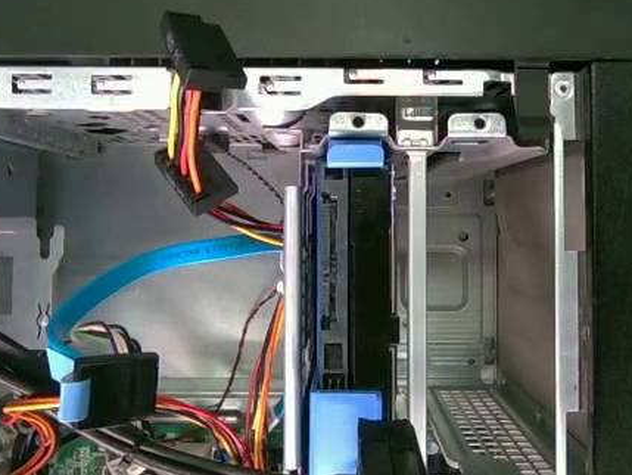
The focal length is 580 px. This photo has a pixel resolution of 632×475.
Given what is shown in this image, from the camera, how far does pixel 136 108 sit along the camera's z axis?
0.164 metres

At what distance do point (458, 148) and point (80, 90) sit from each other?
0.381ft

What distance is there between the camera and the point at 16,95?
16.4 centimetres

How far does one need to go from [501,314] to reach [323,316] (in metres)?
0.166

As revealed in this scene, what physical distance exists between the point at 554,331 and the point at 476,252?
0.535ft

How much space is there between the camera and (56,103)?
0.164 m

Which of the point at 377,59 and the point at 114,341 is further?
the point at 114,341

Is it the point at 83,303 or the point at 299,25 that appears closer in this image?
the point at 299,25

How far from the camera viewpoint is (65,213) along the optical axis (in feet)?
1.108

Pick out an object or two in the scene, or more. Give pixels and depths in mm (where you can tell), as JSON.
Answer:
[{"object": "flat blue cable", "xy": [165, 266]}, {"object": "disk", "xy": [352, 282], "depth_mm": 176}]

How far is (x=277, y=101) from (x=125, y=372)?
0.080 m

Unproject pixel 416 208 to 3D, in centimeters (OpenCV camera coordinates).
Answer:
(3.0, -0.9, 17.3)

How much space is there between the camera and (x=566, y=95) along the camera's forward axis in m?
0.157

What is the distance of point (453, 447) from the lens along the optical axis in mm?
230

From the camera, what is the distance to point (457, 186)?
1.056 feet

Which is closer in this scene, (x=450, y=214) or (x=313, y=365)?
(x=313, y=365)

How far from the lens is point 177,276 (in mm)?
336

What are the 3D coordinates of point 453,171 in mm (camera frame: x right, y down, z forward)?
(63, -30, 262)
